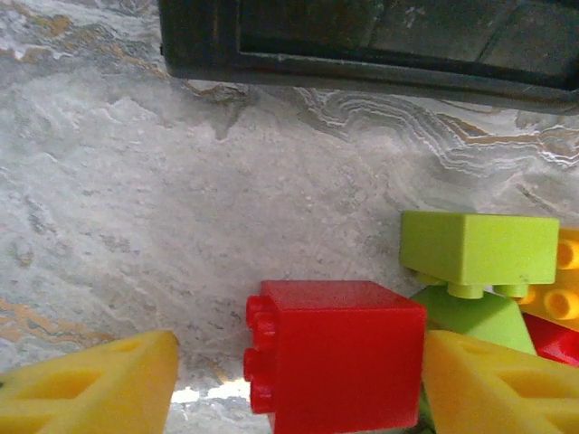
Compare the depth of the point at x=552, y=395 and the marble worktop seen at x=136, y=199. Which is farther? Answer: the marble worktop seen at x=136, y=199
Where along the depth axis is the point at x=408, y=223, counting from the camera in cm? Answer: 11.8 cm.
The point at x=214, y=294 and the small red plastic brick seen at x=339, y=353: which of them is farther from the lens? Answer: The point at x=214, y=294 is the more distant one.
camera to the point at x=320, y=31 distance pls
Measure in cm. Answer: The point at x=320, y=31 sits about 7.6 cm away.
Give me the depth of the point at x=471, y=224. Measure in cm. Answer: Roughly 9.3 cm.
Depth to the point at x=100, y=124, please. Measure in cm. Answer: About 9.9 cm.
